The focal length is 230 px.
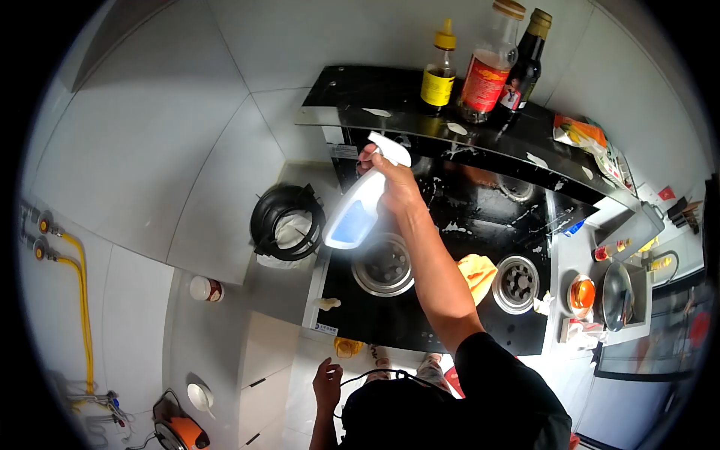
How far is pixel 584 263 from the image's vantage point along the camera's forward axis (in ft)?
2.337

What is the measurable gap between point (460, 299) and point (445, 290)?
0.114ft

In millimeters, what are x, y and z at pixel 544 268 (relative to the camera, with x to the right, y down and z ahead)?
(702, 143, 726)

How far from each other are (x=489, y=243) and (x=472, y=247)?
7.8 cm

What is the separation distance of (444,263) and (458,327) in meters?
0.121

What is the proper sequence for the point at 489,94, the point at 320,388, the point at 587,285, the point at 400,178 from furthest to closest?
1. the point at 587,285
2. the point at 320,388
3. the point at 400,178
4. the point at 489,94

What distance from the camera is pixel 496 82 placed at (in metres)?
0.245

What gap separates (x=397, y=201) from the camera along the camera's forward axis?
418mm

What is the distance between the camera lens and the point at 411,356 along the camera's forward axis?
1.325m

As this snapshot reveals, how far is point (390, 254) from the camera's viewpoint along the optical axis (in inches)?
28.66

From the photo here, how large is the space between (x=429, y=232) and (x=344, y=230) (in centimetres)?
17.7

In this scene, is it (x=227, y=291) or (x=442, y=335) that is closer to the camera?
(x=442, y=335)

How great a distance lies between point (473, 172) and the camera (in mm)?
863

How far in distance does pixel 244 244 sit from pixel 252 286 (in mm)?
155

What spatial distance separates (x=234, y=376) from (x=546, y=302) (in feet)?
4.198

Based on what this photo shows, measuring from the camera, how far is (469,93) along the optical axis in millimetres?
292

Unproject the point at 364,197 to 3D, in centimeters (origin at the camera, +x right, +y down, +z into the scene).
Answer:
(-1.2, -6.7, 43.4)

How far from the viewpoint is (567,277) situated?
70.1 cm

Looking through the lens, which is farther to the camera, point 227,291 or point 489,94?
point 227,291

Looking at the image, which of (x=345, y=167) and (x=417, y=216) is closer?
(x=417, y=216)

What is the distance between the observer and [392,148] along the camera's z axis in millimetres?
390

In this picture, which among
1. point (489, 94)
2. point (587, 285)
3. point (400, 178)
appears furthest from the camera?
point (587, 285)

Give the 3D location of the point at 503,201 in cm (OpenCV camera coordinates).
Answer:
(51.7, -12.3, 78.5)
